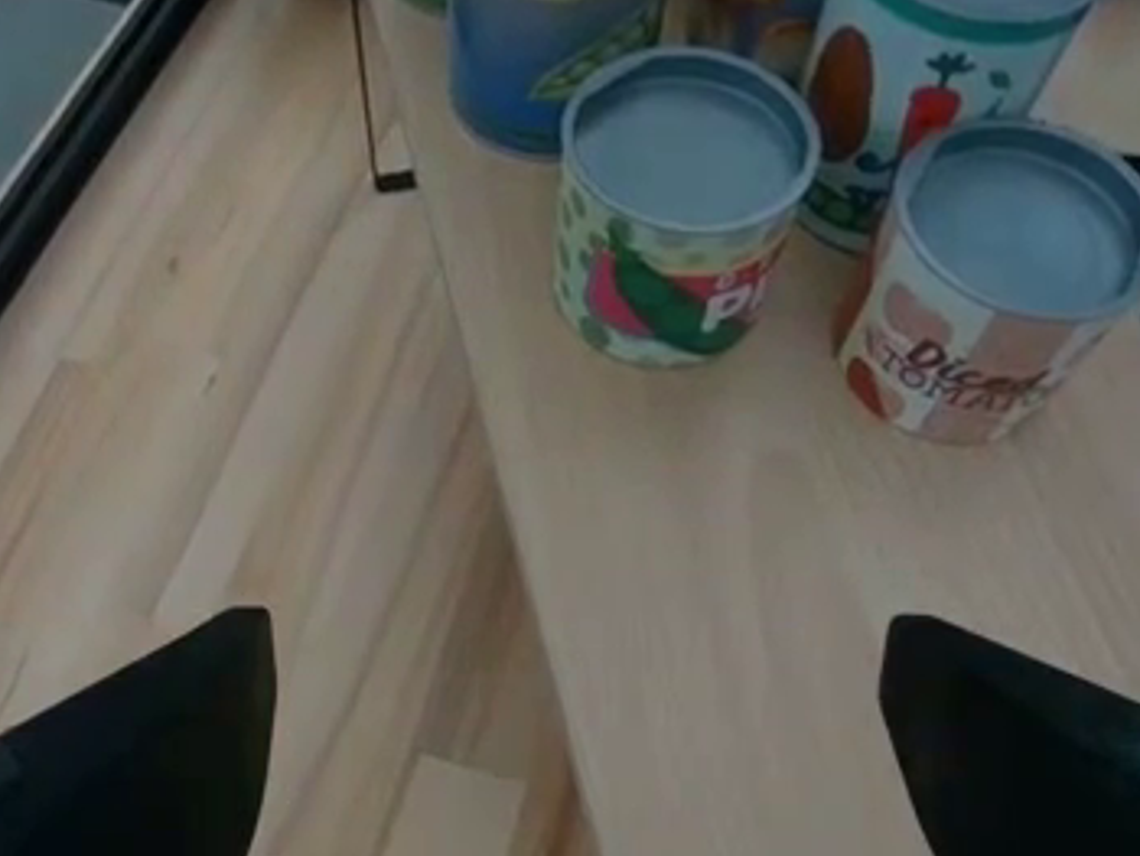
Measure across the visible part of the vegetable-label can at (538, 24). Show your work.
Actual size ~ 6.0 cm
Edge pixels: (451, 24), (659, 24)
Size in the image = 659 - 451 = 208 px
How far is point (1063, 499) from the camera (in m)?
0.282
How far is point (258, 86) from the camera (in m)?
0.569
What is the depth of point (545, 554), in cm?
27.2
